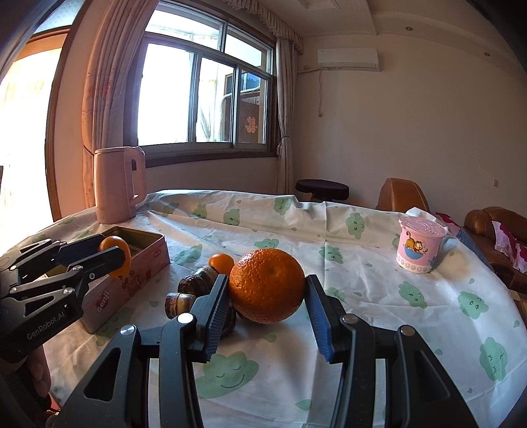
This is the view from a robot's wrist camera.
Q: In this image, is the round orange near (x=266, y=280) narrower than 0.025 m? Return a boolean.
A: false
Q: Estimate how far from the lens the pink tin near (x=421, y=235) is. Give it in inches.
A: 10.7 in
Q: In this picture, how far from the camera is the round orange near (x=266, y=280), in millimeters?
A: 103 mm
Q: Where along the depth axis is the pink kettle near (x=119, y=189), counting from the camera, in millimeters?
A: 451 mm
